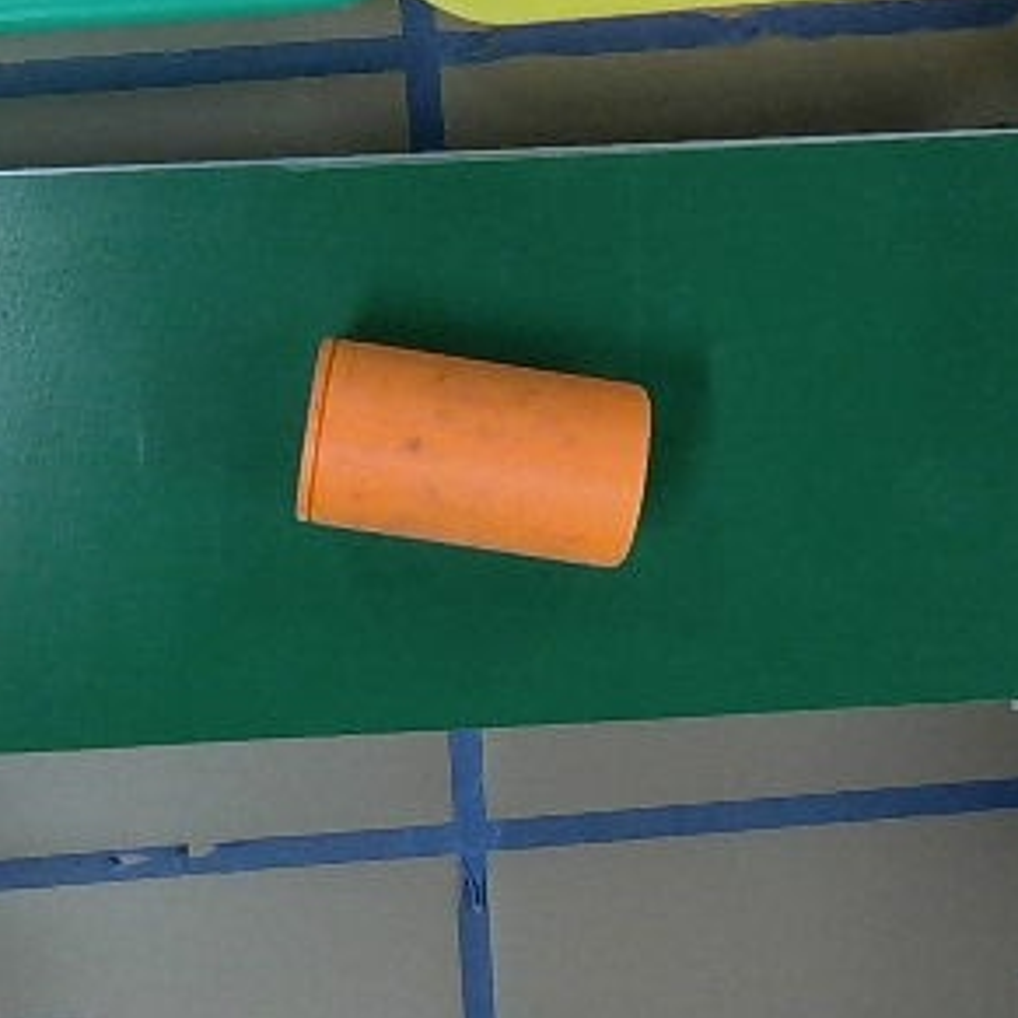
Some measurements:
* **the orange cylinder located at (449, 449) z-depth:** 38.7 centimetres.
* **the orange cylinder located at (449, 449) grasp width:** 4.3 centimetres.
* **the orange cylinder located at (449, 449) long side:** 8.1 centimetres.
